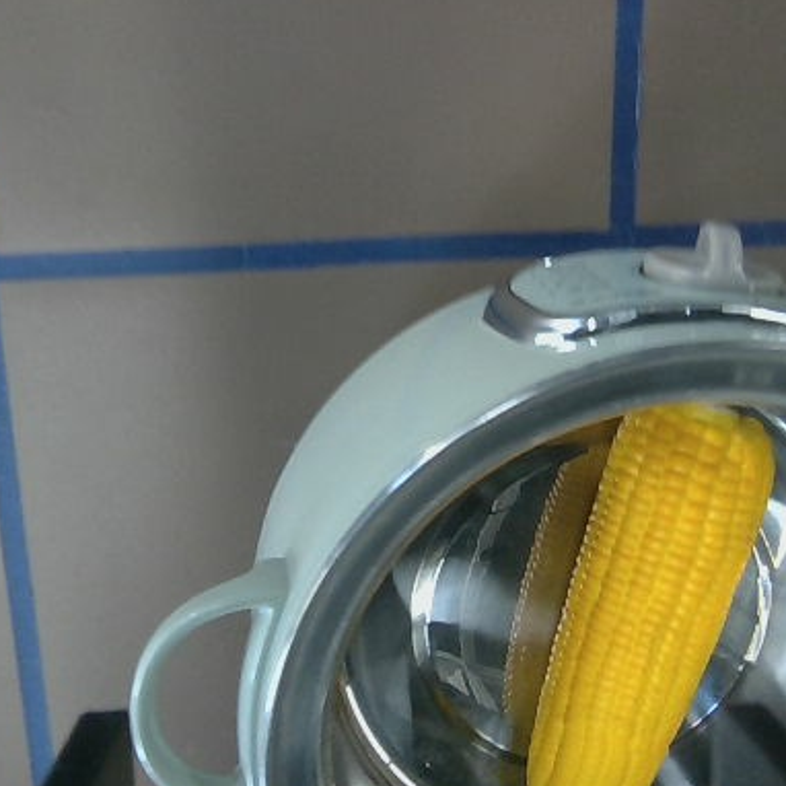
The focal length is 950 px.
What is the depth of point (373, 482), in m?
0.243
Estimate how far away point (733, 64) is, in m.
0.346
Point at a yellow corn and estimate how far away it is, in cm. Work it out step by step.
Location: (690, 470)
Endpoints: (560, 620), (705, 665)
Size in the image = sqrt((705 - 560)^2 + (665 - 620)^2) = 152 px
Physical size ≈ 4.6 cm
Distance from the camera = focal length * physical size / size in the image = 950 * 4.6 / 152 = 28.8 cm
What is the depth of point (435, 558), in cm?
33.6
